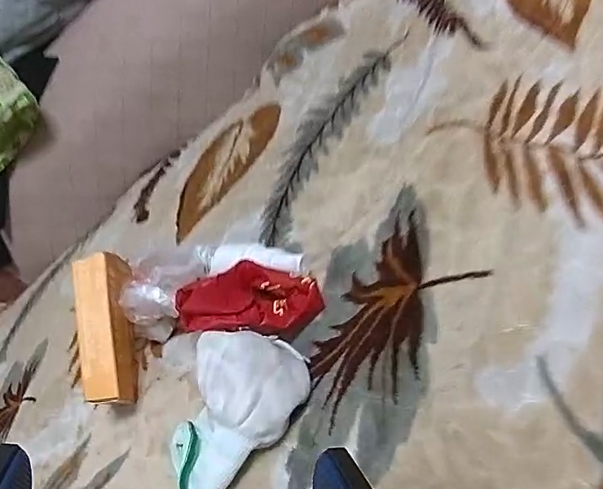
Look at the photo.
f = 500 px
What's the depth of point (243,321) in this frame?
~29.3 cm
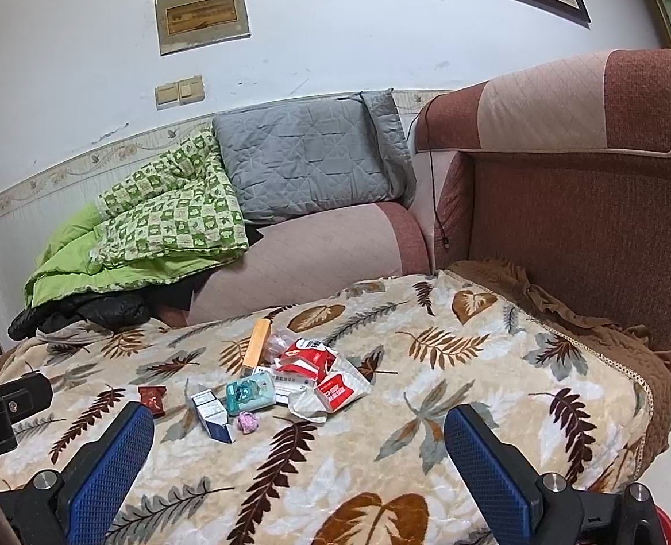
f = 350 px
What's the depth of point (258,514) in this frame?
~30.3 cm
